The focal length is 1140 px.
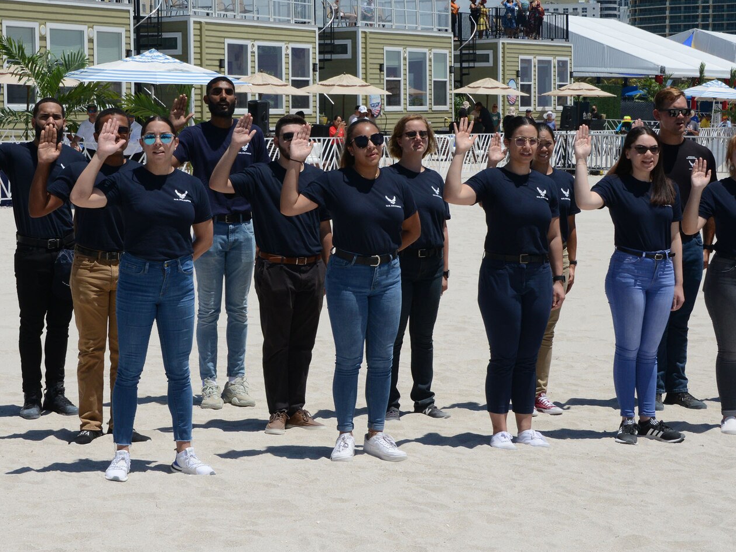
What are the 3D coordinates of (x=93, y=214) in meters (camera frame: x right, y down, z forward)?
(-1.45, -0.32, 5.98)

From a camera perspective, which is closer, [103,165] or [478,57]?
[103,165]

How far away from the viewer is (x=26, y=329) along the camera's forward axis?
6.60 m

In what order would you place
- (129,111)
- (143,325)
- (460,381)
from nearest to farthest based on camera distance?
(143,325)
(460,381)
(129,111)

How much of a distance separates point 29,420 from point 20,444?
539 mm

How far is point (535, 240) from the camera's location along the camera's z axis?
234 inches

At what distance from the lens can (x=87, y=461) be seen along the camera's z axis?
5.82 meters

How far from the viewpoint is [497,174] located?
600cm

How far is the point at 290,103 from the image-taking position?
100 feet

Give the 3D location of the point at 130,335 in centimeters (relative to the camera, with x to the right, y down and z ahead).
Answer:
(-112, 28, 538)

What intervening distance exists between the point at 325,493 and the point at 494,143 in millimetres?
2150

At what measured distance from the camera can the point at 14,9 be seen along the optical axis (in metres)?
23.4

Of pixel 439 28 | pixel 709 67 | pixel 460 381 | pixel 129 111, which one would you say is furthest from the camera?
pixel 709 67

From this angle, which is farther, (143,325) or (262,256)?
(262,256)

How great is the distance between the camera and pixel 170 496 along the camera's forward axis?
5.24 m

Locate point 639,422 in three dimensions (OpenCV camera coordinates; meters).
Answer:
(1.55, 0.84, 6.56)

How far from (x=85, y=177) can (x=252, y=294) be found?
23.0 feet

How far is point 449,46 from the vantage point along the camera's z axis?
114 ft

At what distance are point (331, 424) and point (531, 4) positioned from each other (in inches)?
1338

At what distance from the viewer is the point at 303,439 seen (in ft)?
21.0

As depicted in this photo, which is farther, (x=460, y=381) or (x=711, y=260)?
(x=460, y=381)

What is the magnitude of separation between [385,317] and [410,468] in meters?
0.78

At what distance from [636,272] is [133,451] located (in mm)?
2868
